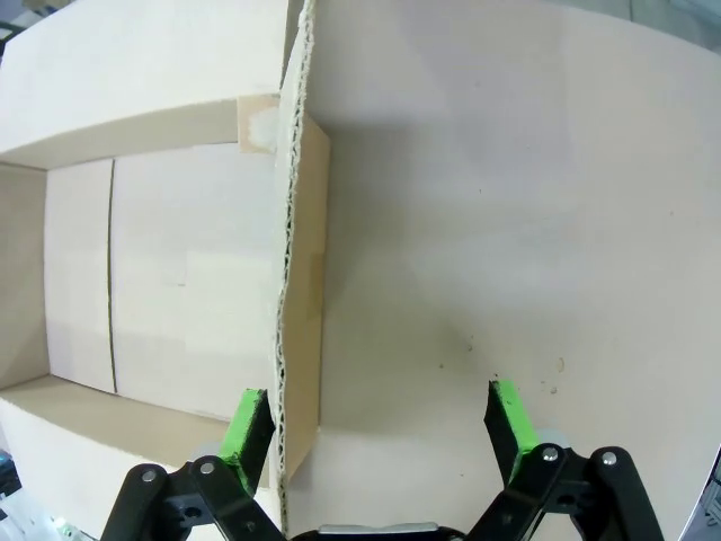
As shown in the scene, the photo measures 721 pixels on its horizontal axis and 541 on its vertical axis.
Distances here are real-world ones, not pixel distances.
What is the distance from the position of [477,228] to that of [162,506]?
27.0 cm

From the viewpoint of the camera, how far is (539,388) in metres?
0.296

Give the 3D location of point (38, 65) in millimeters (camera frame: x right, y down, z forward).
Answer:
(-294, -196, 248)

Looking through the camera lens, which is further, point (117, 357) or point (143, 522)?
point (117, 357)

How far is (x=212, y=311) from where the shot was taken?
1.096ft

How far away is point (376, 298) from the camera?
0.312 metres

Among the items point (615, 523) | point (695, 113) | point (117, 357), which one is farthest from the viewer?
point (117, 357)

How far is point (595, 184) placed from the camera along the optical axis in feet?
0.907

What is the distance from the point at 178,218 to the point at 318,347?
0.554 feet

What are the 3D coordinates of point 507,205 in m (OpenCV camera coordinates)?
(0.110, -0.056, 0.290)

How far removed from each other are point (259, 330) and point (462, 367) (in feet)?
0.545

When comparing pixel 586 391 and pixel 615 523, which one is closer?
pixel 615 523

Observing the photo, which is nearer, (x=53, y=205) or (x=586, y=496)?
(x=586, y=496)

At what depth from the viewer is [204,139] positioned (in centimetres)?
30.6

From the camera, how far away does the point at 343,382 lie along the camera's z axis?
322 millimetres

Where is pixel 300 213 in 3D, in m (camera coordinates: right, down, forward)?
(-0.040, -0.044, 0.262)

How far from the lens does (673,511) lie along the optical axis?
0.912 feet

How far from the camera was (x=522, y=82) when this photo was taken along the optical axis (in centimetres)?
27.9

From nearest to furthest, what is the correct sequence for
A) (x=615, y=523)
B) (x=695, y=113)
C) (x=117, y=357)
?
(x=615, y=523)
(x=695, y=113)
(x=117, y=357)

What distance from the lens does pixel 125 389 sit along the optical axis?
0.358m

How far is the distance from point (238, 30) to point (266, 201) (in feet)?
0.457

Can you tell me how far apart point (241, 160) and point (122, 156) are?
0.138 meters

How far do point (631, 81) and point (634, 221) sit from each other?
122 millimetres
